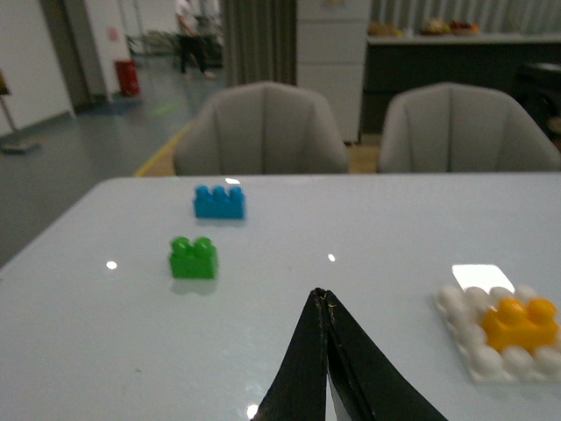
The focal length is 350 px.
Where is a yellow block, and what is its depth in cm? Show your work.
Pixel: (521, 324)
Opposite edges: (519, 346), (520, 301)
Apparent size = √((520 − 519)² + (346 − 301)²) = 45 px
True size ≈ 4.6 cm
Distance from the camera = focal length × true size ÷ apparent size = 350 × 4.6 ÷ 45 = 35.8 cm
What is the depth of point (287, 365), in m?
0.071
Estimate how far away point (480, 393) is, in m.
0.342
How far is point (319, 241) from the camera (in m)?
0.592
